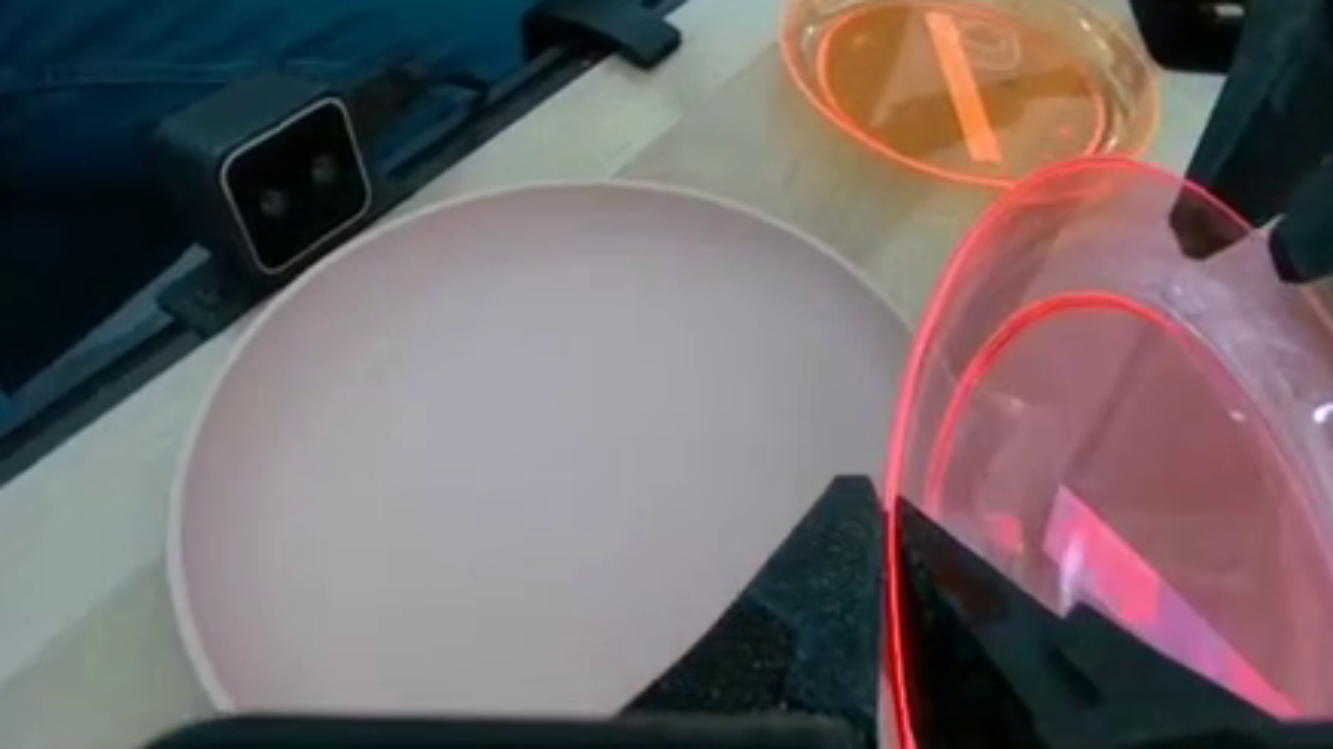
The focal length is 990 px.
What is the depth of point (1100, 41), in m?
0.43
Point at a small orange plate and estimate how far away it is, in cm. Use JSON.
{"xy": [960, 65], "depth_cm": 40.9}
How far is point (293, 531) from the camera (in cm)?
23.8
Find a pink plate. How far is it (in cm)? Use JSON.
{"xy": [546, 403], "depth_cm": 27.8}
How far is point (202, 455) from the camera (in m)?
0.23
